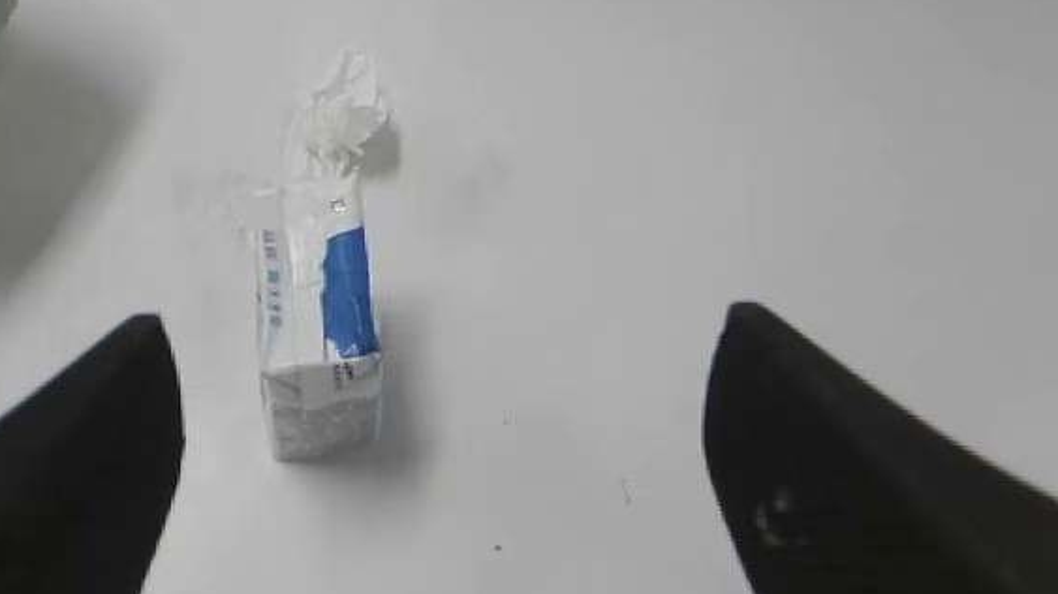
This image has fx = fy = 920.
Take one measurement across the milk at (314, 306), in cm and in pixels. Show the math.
True size ≈ 15.5 cm
Opposite edges: (310, 456), (322, 84)
Size in the image = √((322 − 310)² + (456 − 84)²) = 372 px
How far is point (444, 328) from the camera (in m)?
0.377
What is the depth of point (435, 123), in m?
0.425
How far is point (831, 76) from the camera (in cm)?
46.0
